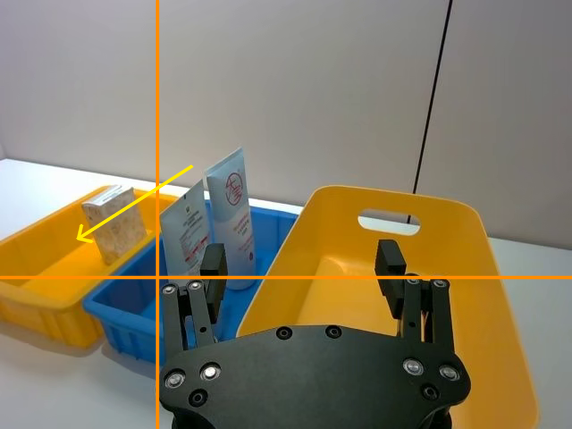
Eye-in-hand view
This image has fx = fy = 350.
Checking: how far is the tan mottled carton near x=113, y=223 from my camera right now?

46.4 cm

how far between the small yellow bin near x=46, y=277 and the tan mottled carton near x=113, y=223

12.3 cm

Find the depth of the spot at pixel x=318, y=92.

54.1 cm

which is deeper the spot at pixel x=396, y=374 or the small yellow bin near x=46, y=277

The small yellow bin near x=46, y=277

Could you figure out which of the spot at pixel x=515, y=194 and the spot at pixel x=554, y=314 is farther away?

The spot at pixel x=515, y=194

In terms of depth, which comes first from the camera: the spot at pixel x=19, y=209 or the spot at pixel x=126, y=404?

The spot at pixel x=126, y=404

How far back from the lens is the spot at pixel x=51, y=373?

35.8 cm

